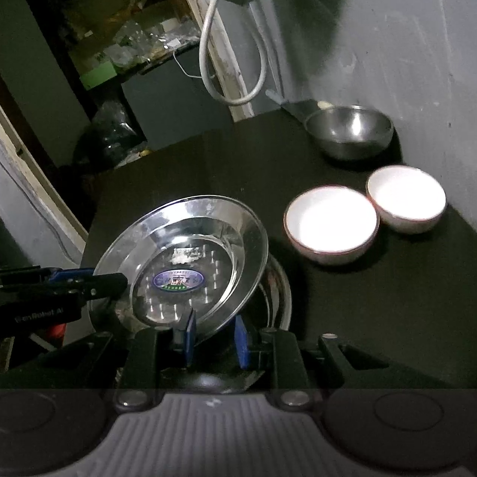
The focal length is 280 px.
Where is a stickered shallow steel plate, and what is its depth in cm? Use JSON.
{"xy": [199, 251], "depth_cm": 21.6}
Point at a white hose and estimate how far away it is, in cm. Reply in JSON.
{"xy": [211, 10], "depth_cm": 47.2}
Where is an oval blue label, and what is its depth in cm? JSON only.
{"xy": [174, 280], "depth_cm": 20.6}
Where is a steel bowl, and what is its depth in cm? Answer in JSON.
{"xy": [351, 133], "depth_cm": 33.8}
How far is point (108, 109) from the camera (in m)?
1.541
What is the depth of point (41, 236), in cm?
90.2
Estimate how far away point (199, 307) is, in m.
0.181
